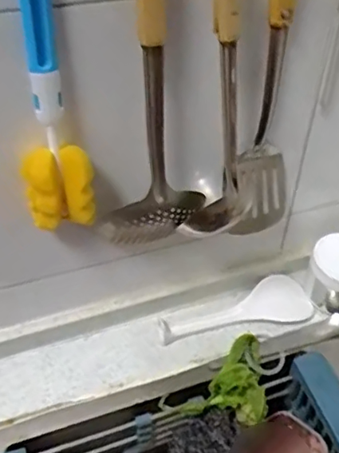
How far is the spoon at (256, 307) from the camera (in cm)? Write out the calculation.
Edges: (157, 321), (308, 296)
Physical span parallel to the image plane ≈ 19.0 cm
Span in pixels = √((308 - 157)² + (321 - 296)²) = 153 px
Focal length ≈ 560 px
Depth = focal length × physical span / span in pixels = 560 × 19.0 / 153 = 69.5 cm
